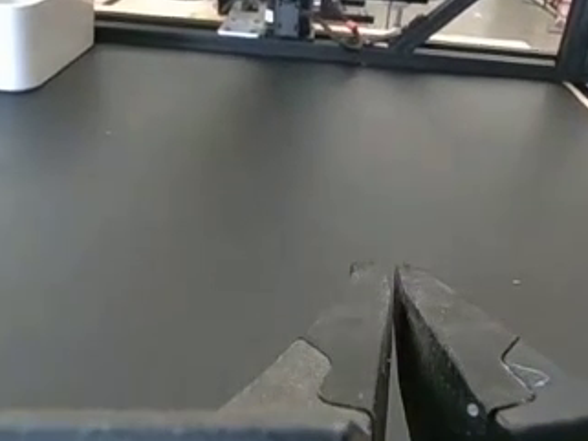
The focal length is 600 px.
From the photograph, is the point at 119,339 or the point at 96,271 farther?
the point at 96,271

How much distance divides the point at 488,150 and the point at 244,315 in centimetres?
30.3

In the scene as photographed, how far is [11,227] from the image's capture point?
383 millimetres

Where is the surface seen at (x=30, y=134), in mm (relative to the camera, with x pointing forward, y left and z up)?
(498, 215, 71)

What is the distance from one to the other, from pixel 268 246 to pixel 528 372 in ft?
1.042

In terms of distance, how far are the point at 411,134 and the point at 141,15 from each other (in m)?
0.423

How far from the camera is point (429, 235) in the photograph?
39.8 cm

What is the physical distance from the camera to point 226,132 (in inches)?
20.68

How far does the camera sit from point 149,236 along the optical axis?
1.251ft

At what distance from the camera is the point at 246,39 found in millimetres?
715

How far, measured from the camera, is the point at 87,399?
276mm

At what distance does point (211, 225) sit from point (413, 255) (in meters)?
0.133

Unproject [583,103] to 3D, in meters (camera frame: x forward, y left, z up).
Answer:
(0.645, -0.330, 0.133)

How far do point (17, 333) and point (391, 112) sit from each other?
15.79 inches

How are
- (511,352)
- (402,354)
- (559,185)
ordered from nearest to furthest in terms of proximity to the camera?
(511,352) < (402,354) < (559,185)

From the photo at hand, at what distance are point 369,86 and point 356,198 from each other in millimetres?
252

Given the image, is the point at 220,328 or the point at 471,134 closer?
the point at 220,328

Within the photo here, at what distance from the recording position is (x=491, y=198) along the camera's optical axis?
0.448 metres

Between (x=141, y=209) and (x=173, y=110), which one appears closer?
(x=141, y=209)

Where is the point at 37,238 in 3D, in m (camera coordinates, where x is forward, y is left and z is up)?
(0.375, 0.156, -0.011)

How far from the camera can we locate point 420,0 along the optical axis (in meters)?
1.032

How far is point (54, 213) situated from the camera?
1.310 ft

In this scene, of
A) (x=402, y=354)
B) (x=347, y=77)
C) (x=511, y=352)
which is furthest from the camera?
(x=347, y=77)
